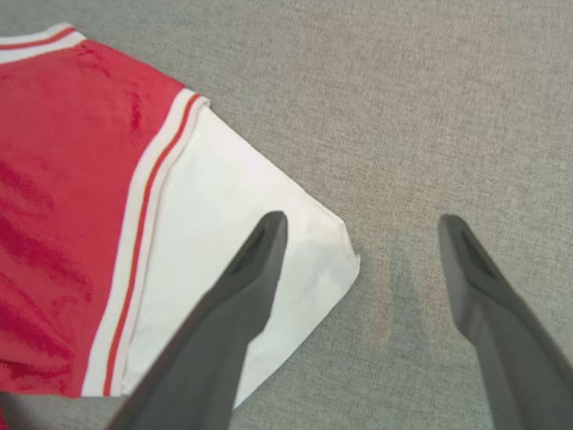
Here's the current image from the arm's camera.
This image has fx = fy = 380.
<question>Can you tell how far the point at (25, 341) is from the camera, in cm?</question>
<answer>21.4</answer>
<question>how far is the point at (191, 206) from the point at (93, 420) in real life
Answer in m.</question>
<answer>0.120</answer>
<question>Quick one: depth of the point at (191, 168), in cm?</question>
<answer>21.6</answer>
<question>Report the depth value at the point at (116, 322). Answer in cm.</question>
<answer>21.2</answer>
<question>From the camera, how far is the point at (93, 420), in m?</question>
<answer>0.217</answer>
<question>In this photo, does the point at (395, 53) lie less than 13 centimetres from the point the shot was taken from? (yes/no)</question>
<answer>no</answer>
